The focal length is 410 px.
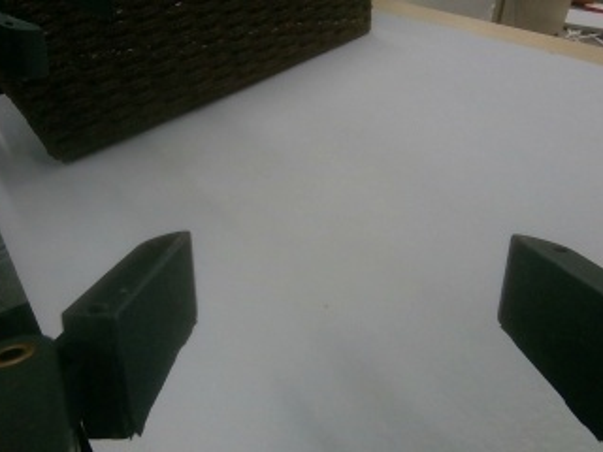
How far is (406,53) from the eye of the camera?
0.441 meters

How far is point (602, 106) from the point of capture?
1.101 feet

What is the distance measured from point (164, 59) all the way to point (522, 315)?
35.1 cm

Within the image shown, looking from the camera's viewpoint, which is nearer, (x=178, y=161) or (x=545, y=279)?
(x=545, y=279)

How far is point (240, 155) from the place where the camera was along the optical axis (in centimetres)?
33.3

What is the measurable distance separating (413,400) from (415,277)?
0.229 ft

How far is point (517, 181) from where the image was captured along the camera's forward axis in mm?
279

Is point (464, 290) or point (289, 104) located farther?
point (289, 104)

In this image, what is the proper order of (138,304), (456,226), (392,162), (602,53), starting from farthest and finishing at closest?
(602,53) → (392,162) → (456,226) → (138,304)

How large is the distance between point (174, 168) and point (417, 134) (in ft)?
0.647

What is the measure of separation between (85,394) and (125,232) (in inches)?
9.02

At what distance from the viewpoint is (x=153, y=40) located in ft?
1.112

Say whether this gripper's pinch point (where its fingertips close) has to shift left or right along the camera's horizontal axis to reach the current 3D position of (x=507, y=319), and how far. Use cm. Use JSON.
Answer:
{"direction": "right", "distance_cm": 3.8}

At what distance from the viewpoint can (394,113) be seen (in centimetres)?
35.7

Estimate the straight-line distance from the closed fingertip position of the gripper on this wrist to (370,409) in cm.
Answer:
10.6

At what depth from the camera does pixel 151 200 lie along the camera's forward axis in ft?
0.989

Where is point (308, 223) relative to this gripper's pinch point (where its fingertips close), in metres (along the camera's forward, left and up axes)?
(0.158, 0.007, 0.008)

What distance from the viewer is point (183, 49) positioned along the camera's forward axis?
0.358 metres

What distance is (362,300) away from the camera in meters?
0.224

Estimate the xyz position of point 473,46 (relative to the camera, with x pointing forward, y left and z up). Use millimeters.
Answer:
(440, -188, 196)

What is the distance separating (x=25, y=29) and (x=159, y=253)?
0.154 metres

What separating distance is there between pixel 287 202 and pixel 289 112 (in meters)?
0.125

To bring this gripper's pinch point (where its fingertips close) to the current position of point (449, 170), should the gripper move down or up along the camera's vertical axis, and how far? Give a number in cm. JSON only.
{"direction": "up", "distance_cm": 4.7}

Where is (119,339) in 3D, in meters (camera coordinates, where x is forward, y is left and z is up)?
(0.067, 0.029, -0.018)

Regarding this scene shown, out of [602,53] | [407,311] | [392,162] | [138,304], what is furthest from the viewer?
[602,53]

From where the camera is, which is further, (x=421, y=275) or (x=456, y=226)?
(x=456, y=226)

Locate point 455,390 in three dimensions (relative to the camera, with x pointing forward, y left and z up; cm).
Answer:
(18.5, -7.0, -7.5)
